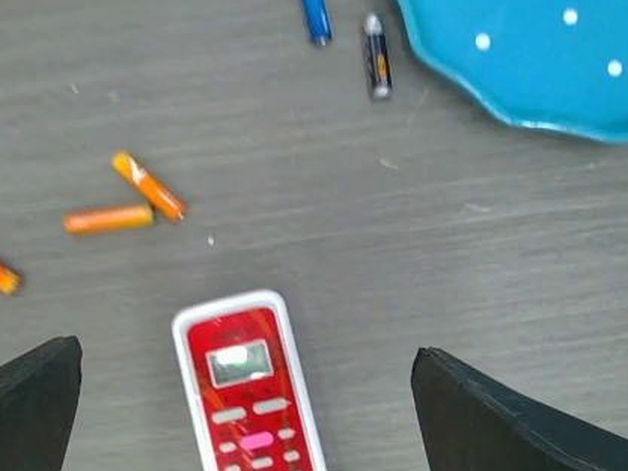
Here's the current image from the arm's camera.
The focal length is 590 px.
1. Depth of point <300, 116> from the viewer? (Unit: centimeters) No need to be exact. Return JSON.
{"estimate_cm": 30}
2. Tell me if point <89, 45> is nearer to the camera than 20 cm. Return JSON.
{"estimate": false}
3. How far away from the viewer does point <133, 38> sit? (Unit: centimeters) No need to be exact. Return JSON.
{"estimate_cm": 31}
